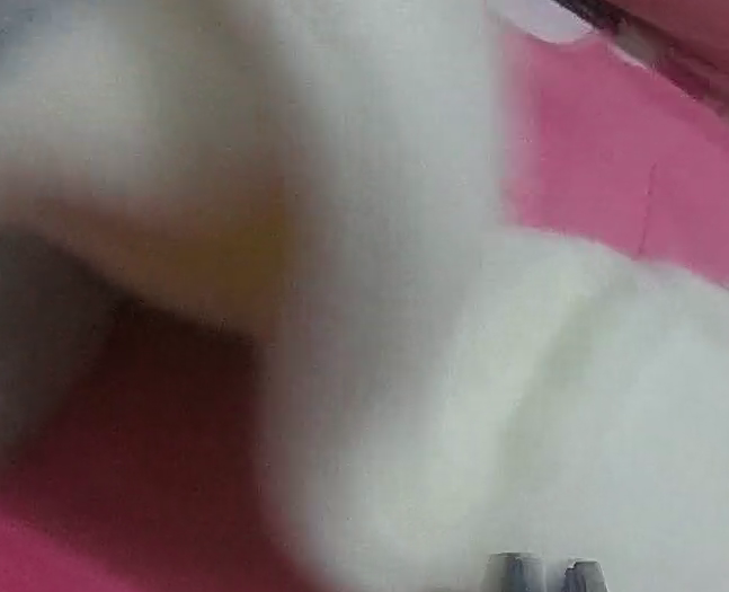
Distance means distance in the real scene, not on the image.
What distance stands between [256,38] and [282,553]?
0.123 meters

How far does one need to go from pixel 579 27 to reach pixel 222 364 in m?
0.438

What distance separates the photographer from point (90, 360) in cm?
19.0

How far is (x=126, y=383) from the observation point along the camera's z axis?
0.194 meters

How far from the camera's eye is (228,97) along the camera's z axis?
112 millimetres

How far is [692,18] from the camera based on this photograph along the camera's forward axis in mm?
556

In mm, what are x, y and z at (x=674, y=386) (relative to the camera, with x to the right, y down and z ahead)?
(118, 34, 309)

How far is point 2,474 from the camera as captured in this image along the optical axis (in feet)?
0.542

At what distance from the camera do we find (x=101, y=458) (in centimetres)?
17.9

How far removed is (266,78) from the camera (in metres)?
0.107

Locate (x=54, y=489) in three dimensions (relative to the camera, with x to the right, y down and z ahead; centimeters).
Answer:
(-6.7, 3.8, 16.9)

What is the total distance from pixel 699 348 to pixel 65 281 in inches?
10.57

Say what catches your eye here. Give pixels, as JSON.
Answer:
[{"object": "sweater", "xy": [655, 427]}]

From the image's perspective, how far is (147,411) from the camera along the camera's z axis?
0.632 feet

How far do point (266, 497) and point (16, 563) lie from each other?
0.206 feet
